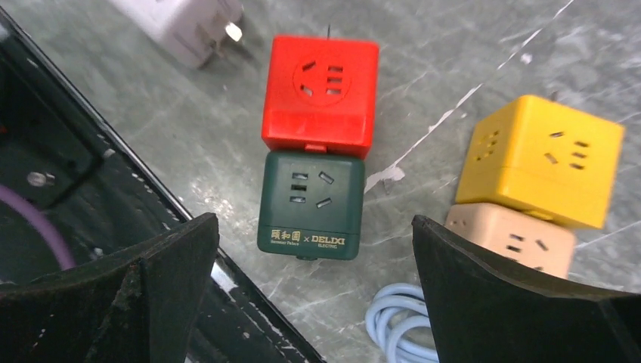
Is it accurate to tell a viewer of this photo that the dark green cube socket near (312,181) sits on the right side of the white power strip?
yes

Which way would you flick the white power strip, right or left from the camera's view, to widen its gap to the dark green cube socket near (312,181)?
left

